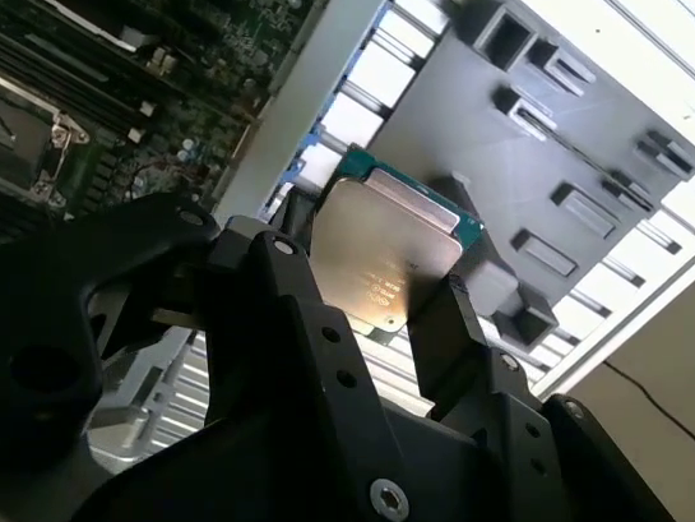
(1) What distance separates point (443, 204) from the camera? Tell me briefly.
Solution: I'd estimate 0.14 m.
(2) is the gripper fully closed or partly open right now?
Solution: It's partly open, with its fingers on either side of a metal-topped chip.
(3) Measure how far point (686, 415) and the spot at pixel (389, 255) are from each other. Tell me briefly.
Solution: approx 1.97 m
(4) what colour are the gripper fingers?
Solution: black
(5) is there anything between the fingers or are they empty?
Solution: occupied, holding a chip
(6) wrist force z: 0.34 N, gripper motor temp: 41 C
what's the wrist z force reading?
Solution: 0.34 N
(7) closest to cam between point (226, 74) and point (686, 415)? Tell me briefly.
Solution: Should be point (226, 74).
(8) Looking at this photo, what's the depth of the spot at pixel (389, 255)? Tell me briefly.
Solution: About 0.14 m from the camera.
